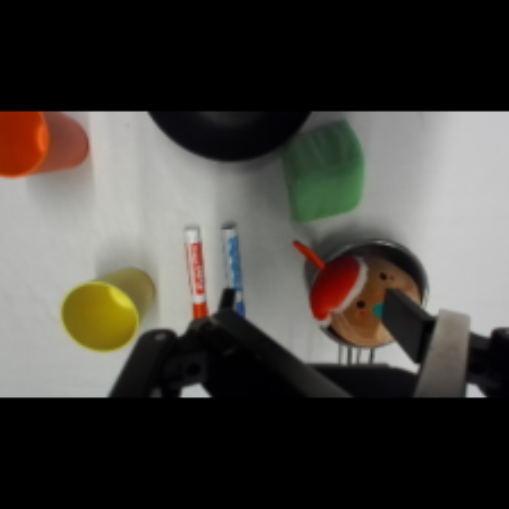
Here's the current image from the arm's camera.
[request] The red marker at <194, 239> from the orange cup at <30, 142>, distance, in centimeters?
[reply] Looks like 19.9cm.
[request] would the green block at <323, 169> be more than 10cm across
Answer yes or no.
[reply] No.
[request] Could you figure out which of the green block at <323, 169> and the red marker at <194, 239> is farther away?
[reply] That would be the red marker.
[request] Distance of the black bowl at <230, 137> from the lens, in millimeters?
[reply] The camera is 291mm from the black bowl at <230, 137>.
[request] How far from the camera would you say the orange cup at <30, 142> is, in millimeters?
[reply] It's roughly 294mm from the lens.
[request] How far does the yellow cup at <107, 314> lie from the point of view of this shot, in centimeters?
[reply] About 33.7cm from the camera.
